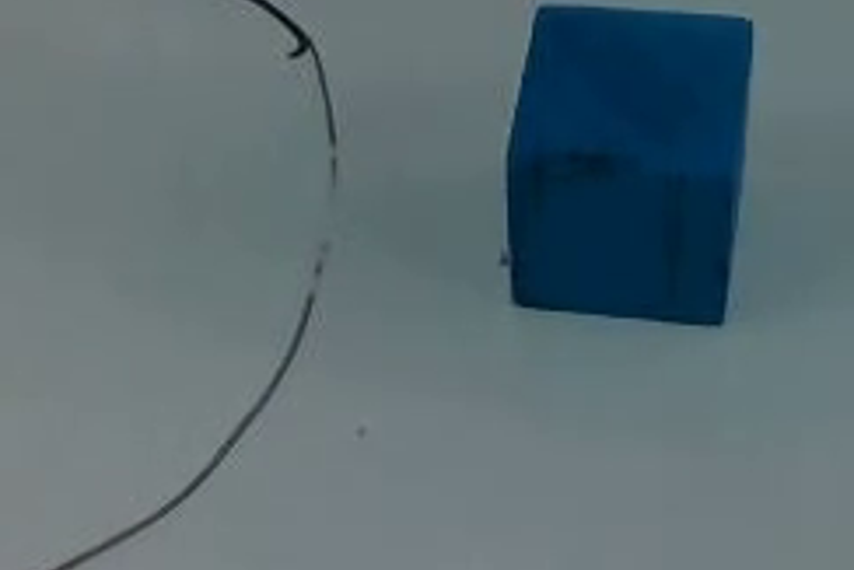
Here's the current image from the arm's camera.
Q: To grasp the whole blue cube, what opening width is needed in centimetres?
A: about 5 cm
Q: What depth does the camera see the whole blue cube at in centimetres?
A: about 44 cm
